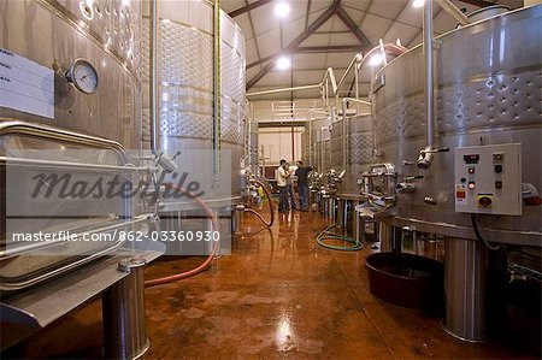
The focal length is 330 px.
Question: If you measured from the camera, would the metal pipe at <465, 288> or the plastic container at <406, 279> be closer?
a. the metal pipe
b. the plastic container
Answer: a

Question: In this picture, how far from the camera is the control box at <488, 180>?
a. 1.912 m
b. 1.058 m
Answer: a

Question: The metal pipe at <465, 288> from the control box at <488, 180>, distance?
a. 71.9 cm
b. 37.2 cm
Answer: a

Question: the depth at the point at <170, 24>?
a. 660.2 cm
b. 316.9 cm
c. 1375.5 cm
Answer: b

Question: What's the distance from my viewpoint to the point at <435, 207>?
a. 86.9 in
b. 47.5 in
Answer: a

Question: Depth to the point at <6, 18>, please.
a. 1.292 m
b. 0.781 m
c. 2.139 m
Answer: a

